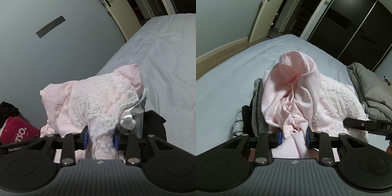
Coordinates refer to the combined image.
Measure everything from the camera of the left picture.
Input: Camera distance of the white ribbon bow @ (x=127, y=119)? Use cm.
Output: 10.1 centimetres
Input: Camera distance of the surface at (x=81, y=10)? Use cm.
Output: 133.9 centimetres
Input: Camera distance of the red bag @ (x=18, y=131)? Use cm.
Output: 88.0 centimetres
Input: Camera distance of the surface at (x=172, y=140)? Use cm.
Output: 17.6 centimetres
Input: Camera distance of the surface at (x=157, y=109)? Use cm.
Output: 24.0 centimetres
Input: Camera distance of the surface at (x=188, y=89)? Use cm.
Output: 21.8 centimetres
